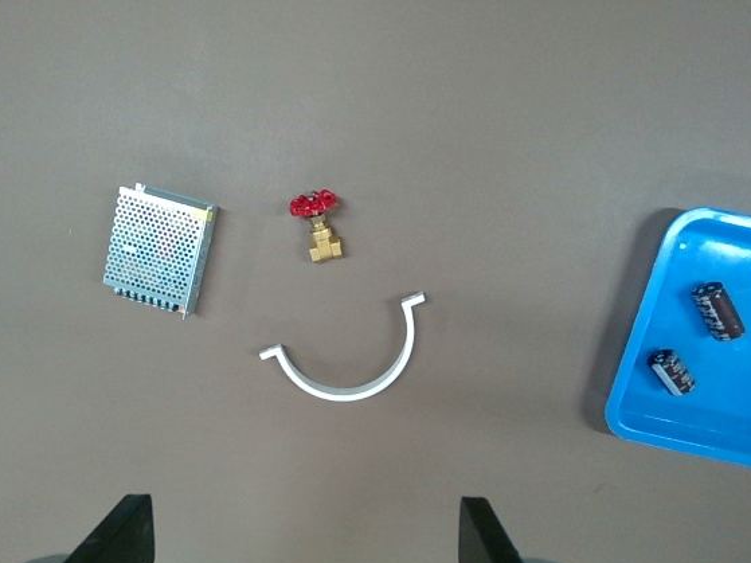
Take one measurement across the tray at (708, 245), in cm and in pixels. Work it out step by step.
Physical size ~ 26.3 cm
Edge pixels: (685, 214), (685, 450)
Size in pixels = 450 - 214 = 236 px
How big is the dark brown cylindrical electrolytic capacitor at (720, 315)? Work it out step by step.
Physical size ~ 6.6 cm
Edge pixels: (703, 283), (732, 338)
Size in pixels = sqrt((732 - 703)**2 + (338 - 283)**2) = 62 px
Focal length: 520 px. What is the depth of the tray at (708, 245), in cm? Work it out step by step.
Distance from the camera = focal length * physical size / size in pixels = 520 * 26.3 / 236 = 57.9 cm
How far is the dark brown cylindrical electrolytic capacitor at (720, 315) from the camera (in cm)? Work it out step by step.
Distance from the camera = focal length * physical size / size in pixels = 520 * 6.6 / 62 = 55.4 cm
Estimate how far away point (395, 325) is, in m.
0.608
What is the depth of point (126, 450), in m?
0.661
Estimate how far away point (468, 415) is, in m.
0.625
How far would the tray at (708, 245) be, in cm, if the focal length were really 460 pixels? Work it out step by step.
Distance from the camera = focal length * physical size / size in pixels = 460 * 26.3 / 236 = 51.3 cm
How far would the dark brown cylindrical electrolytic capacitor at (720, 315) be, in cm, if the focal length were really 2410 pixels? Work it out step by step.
Distance from the camera = focal length * physical size / size in pixels = 2410 * 6.6 / 62 = 256.5 cm
